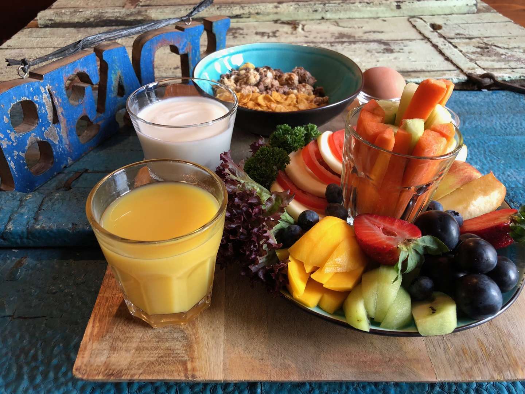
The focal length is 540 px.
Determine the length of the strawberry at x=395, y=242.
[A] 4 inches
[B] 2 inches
B
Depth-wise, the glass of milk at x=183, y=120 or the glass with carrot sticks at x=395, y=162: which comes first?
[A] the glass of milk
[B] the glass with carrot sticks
B
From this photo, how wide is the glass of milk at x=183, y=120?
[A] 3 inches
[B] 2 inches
A
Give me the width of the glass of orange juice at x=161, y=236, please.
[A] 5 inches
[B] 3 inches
B
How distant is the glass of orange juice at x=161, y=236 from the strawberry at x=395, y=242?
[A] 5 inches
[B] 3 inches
A
